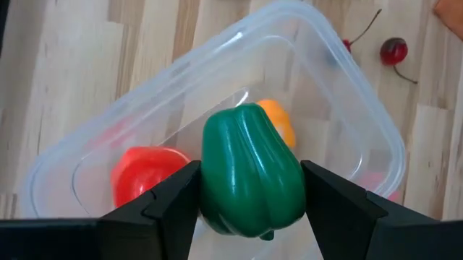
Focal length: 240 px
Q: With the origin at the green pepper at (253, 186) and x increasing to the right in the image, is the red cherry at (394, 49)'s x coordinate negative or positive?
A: positive
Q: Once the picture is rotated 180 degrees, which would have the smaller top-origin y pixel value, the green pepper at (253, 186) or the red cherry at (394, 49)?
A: the green pepper
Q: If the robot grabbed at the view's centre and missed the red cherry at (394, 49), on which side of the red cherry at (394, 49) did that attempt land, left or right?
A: left
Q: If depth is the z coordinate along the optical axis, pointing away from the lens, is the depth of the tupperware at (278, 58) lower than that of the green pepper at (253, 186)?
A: no
